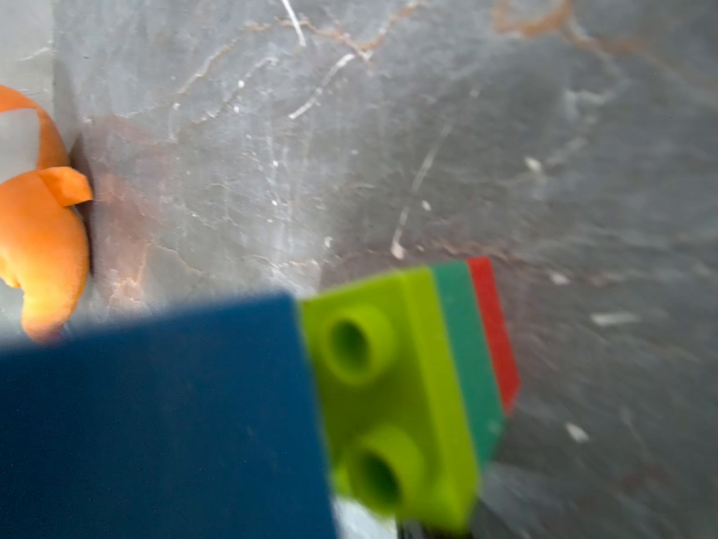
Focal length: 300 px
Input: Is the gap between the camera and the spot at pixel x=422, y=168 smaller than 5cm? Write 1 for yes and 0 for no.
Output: 0
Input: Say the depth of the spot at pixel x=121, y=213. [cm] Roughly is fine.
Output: Roughly 23cm.
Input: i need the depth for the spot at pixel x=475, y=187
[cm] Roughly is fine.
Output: It's roughly 8cm from the lens.
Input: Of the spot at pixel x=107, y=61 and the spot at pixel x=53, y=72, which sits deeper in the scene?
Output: The spot at pixel x=53, y=72 is more distant.
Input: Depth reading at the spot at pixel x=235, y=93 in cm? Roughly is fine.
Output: It's roughly 14cm from the lens.
